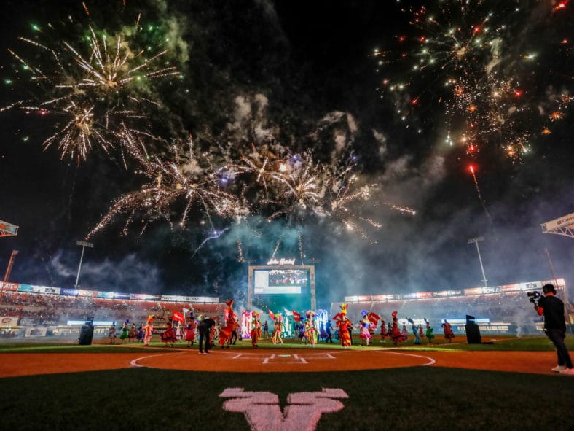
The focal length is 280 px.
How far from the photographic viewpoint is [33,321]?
44.7m

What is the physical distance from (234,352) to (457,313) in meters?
58.0

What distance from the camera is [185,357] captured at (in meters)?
12.5

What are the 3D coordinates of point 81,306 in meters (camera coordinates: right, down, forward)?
(-41.27, 18.43, 55.61)

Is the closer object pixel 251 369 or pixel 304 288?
pixel 251 369

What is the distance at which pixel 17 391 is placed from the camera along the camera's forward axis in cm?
529

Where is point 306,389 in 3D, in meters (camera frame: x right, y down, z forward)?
(0.38, 3.52, 5.69)

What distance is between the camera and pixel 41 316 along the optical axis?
159ft

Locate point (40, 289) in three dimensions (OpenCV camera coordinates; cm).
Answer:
(-4430, 1338, 4970)

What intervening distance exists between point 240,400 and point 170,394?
148 cm

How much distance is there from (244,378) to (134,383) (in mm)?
2524

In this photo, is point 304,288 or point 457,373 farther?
point 304,288

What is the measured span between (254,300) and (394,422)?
2099 inches

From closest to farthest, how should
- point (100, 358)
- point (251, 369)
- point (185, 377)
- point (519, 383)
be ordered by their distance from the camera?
point (519, 383), point (185, 377), point (251, 369), point (100, 358)

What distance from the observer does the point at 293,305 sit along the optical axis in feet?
182

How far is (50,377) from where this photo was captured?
23.1 ft

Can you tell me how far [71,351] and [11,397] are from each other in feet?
46.6

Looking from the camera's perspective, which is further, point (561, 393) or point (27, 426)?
point (561, 393)

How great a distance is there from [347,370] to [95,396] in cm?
652

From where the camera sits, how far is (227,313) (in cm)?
1962

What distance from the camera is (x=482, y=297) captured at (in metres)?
56.5

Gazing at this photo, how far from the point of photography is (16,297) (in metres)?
48.6

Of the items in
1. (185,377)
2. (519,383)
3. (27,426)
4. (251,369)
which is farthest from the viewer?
(251,369)
